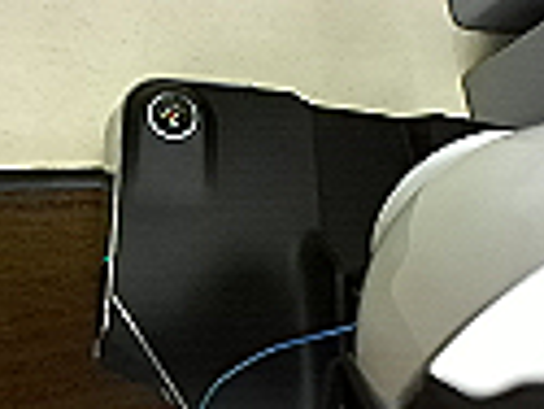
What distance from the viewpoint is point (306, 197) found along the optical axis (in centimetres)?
47.3

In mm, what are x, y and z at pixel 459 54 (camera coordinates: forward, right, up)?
(921, 452, 364)

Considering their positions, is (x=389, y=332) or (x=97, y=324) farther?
(x=97, y=324)

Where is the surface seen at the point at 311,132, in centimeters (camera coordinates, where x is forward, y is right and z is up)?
(50.2, 5.0, 9.2)

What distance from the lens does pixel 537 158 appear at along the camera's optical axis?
0.15m

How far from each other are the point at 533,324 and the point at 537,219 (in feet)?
0.14

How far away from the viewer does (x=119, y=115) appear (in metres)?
0.45

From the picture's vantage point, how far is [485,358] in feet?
0.45

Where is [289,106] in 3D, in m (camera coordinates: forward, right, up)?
(0.506, 0.023, 0.126)

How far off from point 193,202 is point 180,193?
0.055 feet

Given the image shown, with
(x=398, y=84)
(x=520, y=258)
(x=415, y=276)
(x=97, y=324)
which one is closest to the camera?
(x=520, y=258)

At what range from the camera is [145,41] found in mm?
749

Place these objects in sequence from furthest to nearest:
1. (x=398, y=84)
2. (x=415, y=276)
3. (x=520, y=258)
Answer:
(x=398, y=84) → (x=415, y=276) → (x=520, y=258)

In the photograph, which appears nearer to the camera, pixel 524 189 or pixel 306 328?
pixel 524 189

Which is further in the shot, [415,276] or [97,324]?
[97,324]

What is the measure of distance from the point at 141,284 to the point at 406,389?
317mm

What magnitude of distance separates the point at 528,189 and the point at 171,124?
0.38 meters

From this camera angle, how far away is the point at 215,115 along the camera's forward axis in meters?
0.48

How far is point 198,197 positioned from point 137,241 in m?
0.08

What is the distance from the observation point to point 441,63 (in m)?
0.92

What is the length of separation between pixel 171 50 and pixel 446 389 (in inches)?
30.72

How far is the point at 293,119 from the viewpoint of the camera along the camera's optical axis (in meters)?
0.50

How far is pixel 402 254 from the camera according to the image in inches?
7.00
